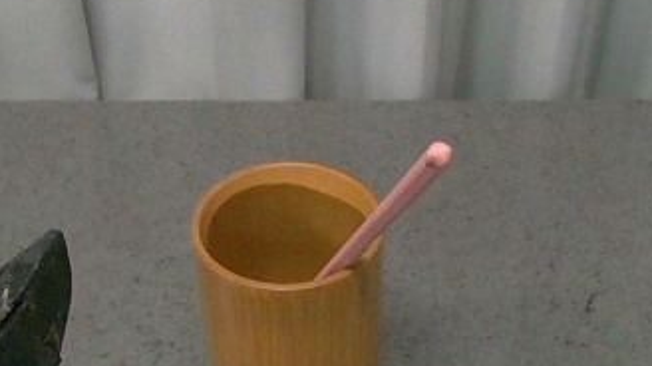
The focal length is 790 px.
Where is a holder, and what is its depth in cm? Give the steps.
Position in the image: (291, 335)
Opposite edges: (205, 323), (378, 323)
Span in the image = 378 - 205 = 173 px
Actual span ≈ 7.5 cm
Depth = focal length · actual span / span in the image = 790 · 7.5 / 173 = 34.2 cm
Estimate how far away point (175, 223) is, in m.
0.530
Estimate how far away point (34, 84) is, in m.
0.653
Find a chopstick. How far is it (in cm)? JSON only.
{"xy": [384, 211], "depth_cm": 27.5}
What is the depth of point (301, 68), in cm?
66.9
